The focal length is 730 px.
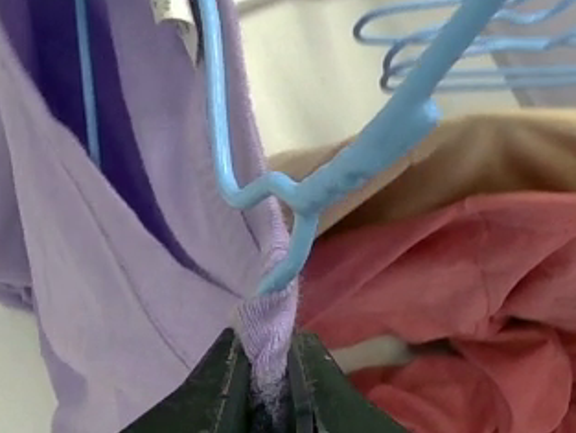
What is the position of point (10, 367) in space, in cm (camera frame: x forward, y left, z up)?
(47.1, 18.4, -10.0)

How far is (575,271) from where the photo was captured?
0.354 m

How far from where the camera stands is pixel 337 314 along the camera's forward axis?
466 mm

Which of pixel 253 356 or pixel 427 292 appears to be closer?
pixel 253 356

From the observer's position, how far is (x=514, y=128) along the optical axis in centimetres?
30.4

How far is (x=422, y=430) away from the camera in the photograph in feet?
1.672

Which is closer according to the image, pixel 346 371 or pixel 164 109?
pixel 164 109

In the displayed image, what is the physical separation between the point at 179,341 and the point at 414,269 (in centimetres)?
20.4

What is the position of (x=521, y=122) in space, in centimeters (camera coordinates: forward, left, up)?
(30.2, -9.6, 3.8)

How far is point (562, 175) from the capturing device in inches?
12.84

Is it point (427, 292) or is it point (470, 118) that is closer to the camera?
point (470, 118)

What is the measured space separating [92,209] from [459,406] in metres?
0.385

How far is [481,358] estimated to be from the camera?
50.5cm

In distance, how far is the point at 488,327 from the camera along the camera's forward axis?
49.3 centimetres

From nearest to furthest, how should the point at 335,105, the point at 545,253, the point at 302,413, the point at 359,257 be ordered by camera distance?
the point at 302,413 → the point at 545,253 → the point at 359,257 → the point at 335,105

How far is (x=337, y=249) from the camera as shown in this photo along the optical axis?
401 millimetres

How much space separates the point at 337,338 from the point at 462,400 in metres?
0.103

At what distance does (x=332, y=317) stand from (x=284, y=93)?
0.230m

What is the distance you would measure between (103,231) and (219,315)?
5.4 cm

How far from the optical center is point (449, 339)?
528 mm

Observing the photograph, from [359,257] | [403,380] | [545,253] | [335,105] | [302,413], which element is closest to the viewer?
[302,413]

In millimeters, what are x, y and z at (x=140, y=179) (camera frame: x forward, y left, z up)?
(215, 44, 11)

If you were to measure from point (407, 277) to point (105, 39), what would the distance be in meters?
0.226
